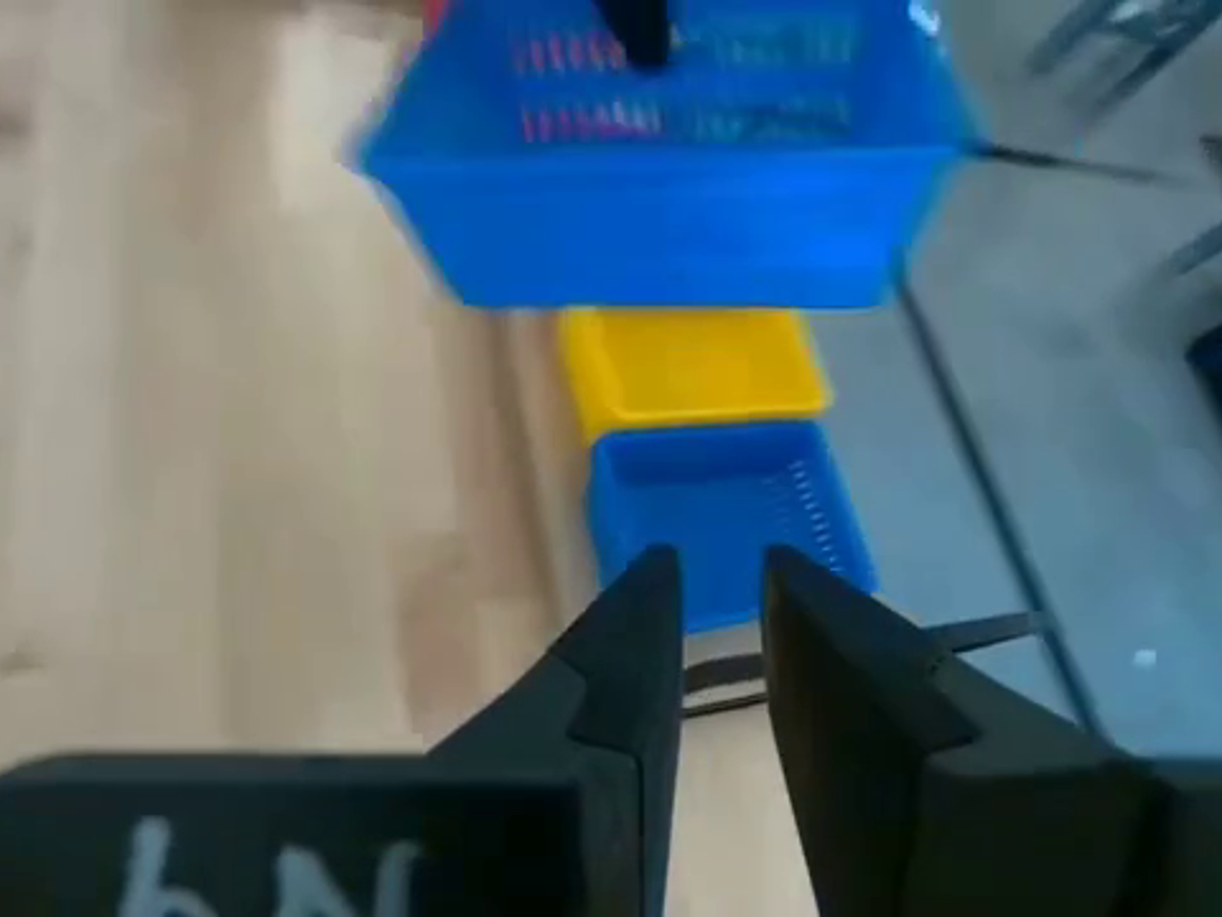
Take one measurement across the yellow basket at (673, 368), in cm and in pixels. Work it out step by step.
True size ≈ 16.0 cm
Opposite edges: (569, 376), (810, 349)
Size in pixels = √((810 - 569)² + (376 - 349)²) = 243 px
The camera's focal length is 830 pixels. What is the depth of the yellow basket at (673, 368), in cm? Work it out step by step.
Distance from the camera = focal length · true size / size in pixels = 830 · 16.0 / 243 = 54.7 cm
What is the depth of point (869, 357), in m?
2.043
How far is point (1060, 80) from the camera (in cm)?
315.3
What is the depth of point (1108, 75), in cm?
334.4
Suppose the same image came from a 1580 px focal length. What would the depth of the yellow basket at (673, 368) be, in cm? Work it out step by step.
Distance from the camera = focal length · true size / size in pixels = 1580 · 16.0 / 243 = 104.0 cm
